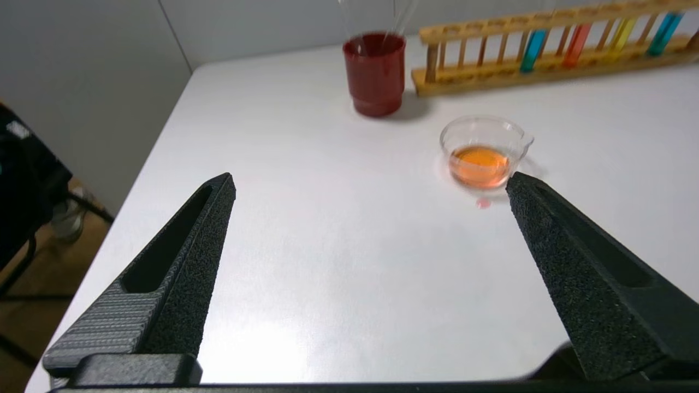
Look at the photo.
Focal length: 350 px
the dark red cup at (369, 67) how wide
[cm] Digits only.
7.4

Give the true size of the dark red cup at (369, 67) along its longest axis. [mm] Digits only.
113

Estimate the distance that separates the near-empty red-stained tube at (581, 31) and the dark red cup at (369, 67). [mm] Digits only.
285

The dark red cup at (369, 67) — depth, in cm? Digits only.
43.0

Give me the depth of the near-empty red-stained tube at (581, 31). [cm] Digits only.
45.5

